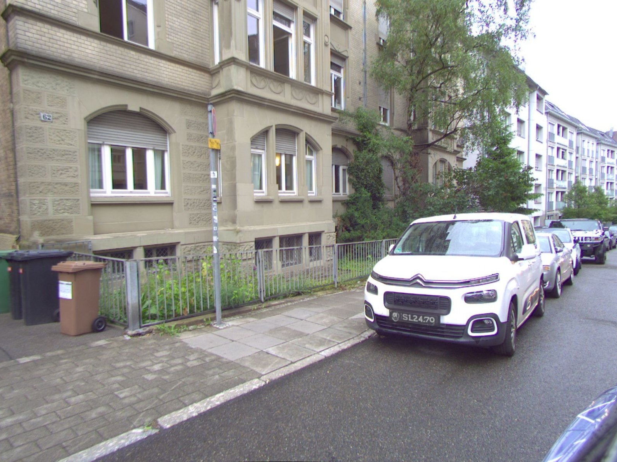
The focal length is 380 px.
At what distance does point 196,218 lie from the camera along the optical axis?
384 inches

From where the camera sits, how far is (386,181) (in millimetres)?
18332

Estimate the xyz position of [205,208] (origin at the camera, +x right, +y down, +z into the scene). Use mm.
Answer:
(-2735, -565, 9962)

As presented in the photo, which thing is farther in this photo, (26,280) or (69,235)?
(69,235)

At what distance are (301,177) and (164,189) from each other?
4135 mm

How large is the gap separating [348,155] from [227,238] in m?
7.80

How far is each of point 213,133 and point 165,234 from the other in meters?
4.25

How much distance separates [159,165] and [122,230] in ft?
6.21

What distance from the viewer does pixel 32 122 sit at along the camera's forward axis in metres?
6.75

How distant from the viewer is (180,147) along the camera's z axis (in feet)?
30.6

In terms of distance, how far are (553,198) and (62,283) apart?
5774cm

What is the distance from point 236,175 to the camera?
9.54 m

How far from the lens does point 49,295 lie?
5438 mm

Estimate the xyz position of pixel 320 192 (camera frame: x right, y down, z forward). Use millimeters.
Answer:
(371, -1203, 12440)

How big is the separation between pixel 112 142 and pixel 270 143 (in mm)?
4064

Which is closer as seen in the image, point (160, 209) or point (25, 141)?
point (25, 141)

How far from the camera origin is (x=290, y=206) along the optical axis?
36.7 feet

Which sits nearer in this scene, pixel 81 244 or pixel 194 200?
pixel 81 244

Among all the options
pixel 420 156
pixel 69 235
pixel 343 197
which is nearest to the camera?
pixel 69 235

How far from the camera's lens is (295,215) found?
37.1 feet

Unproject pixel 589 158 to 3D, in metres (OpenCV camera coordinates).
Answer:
(44.10, -11.08, 63.42)

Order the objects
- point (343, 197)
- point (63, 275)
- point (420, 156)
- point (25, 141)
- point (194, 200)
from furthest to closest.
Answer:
point (420, 156) → point (343, 197) → point (194, 200) → point (25, 141) → point (63, 275)

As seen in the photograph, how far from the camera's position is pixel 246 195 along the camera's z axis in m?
9.80
